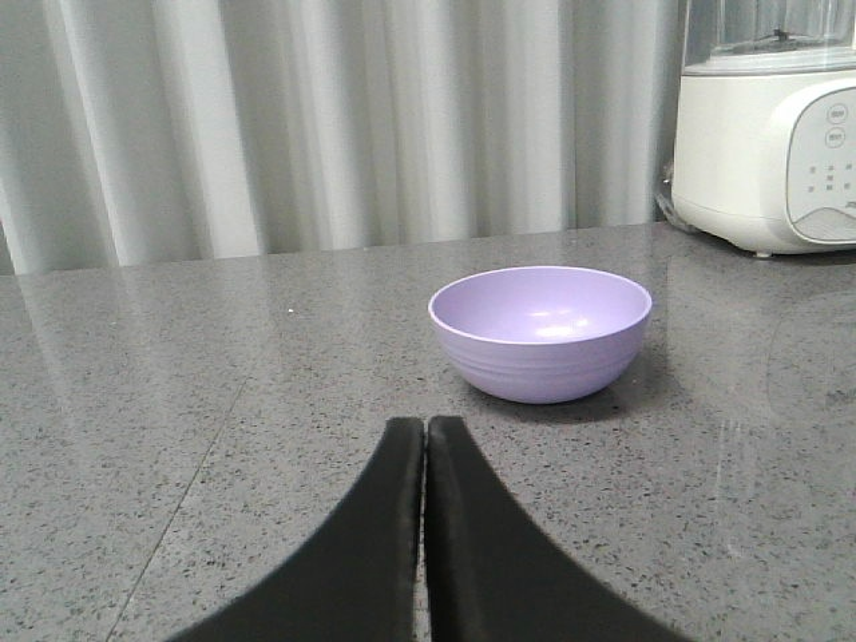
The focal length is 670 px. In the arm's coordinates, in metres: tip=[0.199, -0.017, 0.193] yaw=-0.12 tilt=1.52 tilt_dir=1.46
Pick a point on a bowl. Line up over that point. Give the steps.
Bowl: at (542, 331)
Where the gripper would land: below the picture
Offset right in the picture ≈ 0.073 m
Offset up in the picture ≈ 0.318 m
Picture right, in the arm's axes = (cos(yaw), sin(yaw)) = (cos(-0.12), sin(-0.12)) = (0.993, -0.120)
Picture up, in the arm's axes = (-sin(yaw), cos(yaw)) = (0.120, 0.993)
Move = offset right * picture right + offset up * picture up = 0.073 * (0.993, -0.120) + 0.318 * (0.120, 0.993) = (0.111, 0.307) m
Goal = tip + move = (0.199, -0.017) + (0.111, 0.307) = (0.310, 0.290) m
Length of the move = sqrt(0.111^2 + 0.307^2) = 0.326 m
Lined up already (within 0.02 m)? 0.326 >= 0.02, so no
